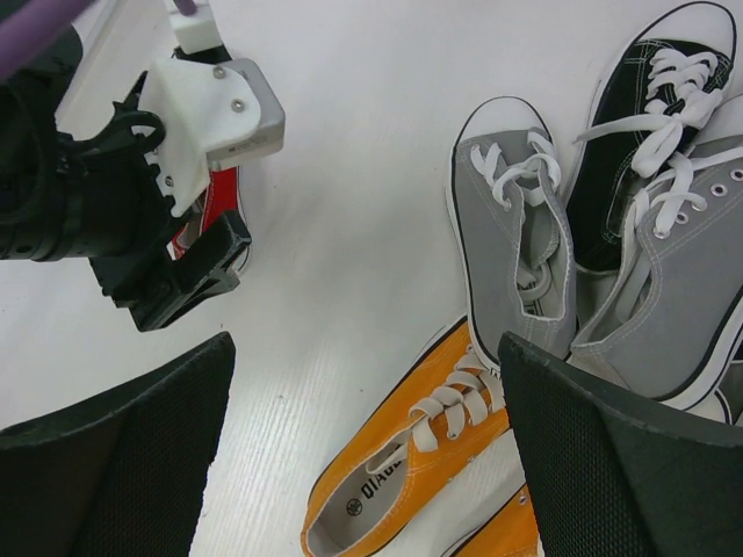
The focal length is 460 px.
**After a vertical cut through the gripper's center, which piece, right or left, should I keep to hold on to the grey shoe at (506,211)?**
right

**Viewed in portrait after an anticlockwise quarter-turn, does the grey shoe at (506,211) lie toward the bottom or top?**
top

